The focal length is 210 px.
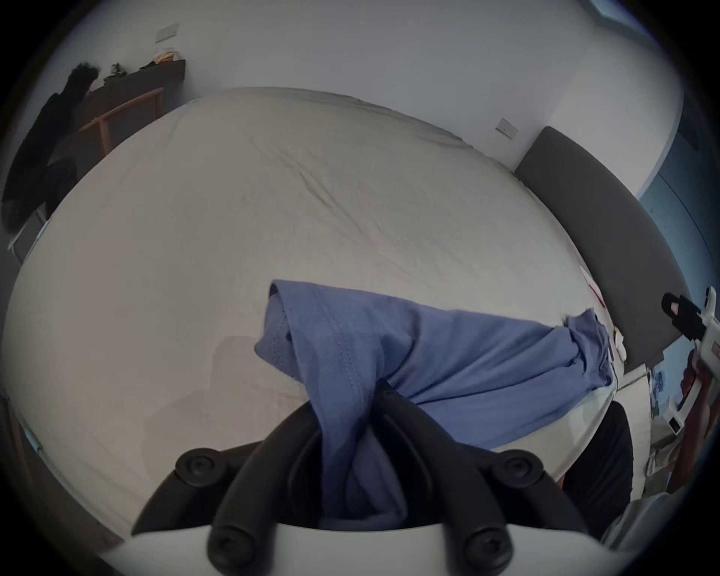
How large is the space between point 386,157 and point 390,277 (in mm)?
325

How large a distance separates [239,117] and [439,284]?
59.6 cm

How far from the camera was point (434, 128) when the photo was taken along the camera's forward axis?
2.997 ft

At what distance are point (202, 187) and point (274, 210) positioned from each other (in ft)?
0.385

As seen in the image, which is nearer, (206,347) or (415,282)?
(206,347)

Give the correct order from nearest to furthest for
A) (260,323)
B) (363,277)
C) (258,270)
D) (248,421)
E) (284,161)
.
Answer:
1. (248,421)
2. (260,323)
3. (258,270)
4. (363,277)
5. (284,161)

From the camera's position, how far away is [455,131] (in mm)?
1010

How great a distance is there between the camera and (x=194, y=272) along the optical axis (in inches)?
6.01

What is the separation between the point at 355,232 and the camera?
237 millimetres

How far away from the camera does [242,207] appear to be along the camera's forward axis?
20.8 cm

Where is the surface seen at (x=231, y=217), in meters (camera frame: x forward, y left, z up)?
(0.196, 0.139, 0.078)

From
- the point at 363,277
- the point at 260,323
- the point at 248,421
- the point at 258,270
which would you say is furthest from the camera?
the point at 363,277

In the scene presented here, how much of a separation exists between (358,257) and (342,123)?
0.493m

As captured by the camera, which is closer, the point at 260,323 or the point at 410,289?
the point at 260,323

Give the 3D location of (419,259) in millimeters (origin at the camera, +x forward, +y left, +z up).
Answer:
(248, -71, 35)

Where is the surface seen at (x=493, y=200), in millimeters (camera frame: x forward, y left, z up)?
(497, -379, 250)

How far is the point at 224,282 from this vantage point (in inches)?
6.24

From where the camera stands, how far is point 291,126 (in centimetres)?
37.7

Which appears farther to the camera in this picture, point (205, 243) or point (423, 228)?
point (423, 228)

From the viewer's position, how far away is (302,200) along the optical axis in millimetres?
241

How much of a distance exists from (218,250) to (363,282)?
0.473ft

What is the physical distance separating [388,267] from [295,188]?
16.1 cm

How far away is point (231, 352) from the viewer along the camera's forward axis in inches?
5.25
